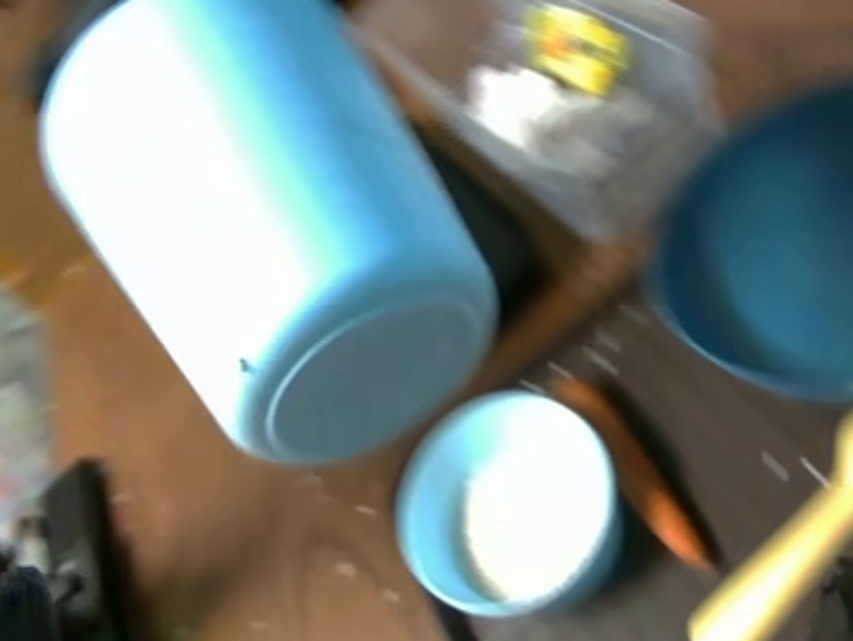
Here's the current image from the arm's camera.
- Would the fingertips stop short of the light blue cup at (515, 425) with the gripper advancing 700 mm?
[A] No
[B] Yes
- [A] No
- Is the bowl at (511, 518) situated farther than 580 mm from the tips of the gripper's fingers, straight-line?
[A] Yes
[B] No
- [B] No
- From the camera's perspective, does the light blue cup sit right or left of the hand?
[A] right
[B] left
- [A] right
